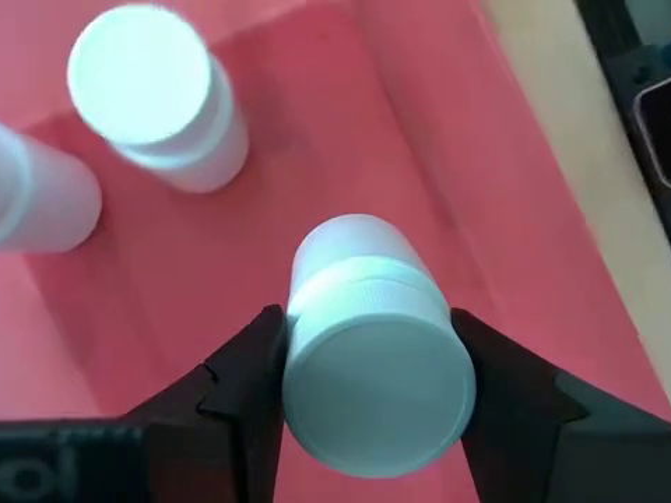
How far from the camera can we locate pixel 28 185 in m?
0.13

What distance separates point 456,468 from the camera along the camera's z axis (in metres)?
0.19

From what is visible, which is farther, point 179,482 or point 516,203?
point 516,203

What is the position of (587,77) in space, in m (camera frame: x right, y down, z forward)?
(0.111, -0.077, 0.200)

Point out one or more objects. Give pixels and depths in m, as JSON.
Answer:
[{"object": "white pill bottle", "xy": [371, 350], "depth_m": 0.081}]

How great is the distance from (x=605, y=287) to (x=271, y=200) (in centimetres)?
14.9

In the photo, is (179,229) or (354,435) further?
(179,229)

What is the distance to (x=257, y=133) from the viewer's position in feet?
0.61

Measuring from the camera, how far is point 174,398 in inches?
2.47

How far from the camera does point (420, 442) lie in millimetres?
85

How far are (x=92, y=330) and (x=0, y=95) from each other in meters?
0.10

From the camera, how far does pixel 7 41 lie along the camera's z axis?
7.14 inches

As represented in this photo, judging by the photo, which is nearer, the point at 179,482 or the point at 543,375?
the point at 179,482

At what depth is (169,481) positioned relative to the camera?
1.62 inches

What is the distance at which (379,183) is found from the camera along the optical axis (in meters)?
0.19

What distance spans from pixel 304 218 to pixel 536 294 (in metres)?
0.10

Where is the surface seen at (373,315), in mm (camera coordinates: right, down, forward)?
(7, 11, 79)

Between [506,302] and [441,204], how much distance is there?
0.05 meters
